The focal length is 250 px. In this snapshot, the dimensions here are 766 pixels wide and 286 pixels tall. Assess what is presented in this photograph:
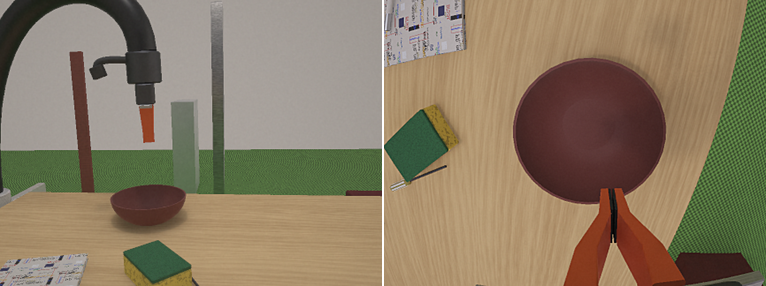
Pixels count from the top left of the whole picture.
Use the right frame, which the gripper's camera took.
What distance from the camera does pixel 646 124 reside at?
282 mm

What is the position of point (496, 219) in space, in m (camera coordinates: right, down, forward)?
(-0.121, 0.115, 0.361)

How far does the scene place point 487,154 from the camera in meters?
0.327

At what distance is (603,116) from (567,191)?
0.323 feet

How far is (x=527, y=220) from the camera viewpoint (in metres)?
0.359

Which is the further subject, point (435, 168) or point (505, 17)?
point (435, 168)

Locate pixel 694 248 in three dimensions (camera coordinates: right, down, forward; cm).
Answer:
(68.1, 61.7, 126.6)

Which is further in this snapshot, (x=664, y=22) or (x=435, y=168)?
(x=435, y=168)

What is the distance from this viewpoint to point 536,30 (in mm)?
274

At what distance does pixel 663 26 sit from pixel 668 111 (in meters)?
0.106

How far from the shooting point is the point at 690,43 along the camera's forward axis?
271mm

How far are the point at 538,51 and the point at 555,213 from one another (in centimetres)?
21.9

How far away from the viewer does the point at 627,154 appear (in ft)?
0.995

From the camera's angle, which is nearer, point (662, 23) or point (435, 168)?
point (662, 23)

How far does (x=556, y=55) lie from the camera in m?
0.283

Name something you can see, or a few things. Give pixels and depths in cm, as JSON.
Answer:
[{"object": "bowl", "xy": [589, 129], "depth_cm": 30.7}, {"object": "sponge", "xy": [419, 142], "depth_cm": 28.5}, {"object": "book", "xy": [410, 31], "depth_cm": 26.4}, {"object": "battery", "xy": [388, 15], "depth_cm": 24.7}, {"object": "screwdriver", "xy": [404, 184], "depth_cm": 33.7}]

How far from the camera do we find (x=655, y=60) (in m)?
0.281

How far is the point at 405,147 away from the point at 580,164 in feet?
0.772
